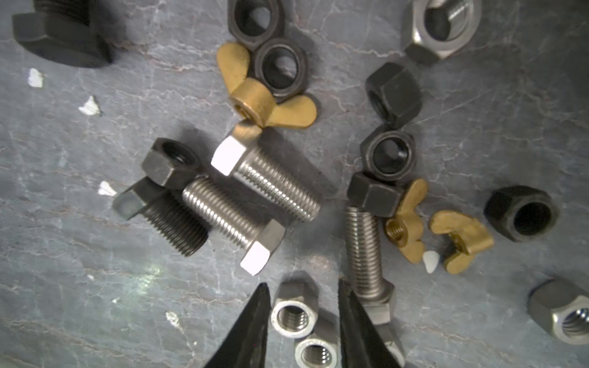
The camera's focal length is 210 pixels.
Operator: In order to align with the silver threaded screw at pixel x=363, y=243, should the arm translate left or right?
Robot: right
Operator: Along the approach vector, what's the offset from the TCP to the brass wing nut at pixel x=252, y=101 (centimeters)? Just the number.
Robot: 2.3
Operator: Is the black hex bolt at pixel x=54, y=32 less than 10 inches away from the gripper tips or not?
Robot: Yes
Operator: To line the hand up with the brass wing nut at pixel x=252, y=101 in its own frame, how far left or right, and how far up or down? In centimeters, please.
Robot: left: 2.3, then up: 7.7
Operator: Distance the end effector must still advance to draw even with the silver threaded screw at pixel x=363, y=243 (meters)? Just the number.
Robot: 0.013
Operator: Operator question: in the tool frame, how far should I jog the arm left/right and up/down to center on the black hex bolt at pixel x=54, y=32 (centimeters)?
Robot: left: 9.8, then up: 9.9
